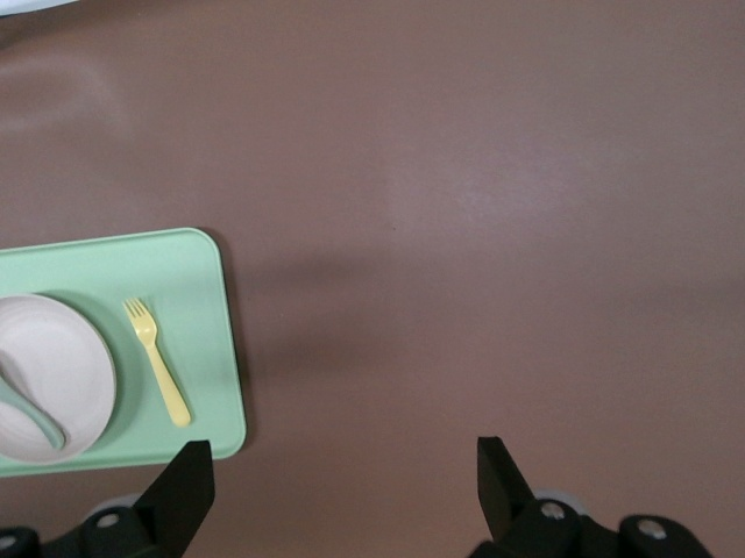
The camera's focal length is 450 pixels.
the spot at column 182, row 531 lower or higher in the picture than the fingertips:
Lower
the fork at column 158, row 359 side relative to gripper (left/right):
Left
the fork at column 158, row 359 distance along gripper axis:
345 millimetres
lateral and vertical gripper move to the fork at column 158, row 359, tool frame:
Left 233 millimetres, down 71 millimetres
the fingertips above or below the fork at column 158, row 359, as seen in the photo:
Below
